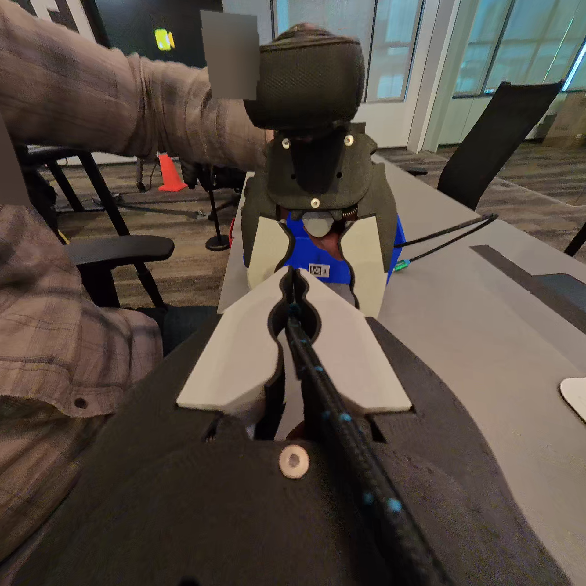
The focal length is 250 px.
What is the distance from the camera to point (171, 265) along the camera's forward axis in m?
1.867

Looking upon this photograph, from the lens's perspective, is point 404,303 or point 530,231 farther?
point 530,231

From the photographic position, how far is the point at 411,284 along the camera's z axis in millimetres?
487

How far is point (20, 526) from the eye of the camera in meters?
0.201

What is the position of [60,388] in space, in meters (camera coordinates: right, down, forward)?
(-0.200, 0.082, 0.211)

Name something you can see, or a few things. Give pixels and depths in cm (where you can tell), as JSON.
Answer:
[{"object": "green plug", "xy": [402, 265]}, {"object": "thin black cable", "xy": [444, 232]}, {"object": "plain grey desk", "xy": [460, 333], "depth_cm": 38.6}, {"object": "blue bin", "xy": [320, 253]}]

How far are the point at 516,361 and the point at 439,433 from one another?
40.2cm

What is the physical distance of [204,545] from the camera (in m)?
0.040

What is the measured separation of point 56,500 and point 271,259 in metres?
0.291

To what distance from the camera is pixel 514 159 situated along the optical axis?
391.2cm

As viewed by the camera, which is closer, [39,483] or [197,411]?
[197,411]

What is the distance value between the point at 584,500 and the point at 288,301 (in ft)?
1.132

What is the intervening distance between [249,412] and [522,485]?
1.072 ft

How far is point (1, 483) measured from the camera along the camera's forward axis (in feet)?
0.611

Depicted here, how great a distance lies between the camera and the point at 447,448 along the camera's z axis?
56 mm

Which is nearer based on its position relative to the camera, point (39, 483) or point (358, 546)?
point (358, 546)

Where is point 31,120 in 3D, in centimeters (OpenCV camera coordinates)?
(-25.2, -16.6, 23.7)

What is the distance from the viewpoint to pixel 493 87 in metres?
4.172
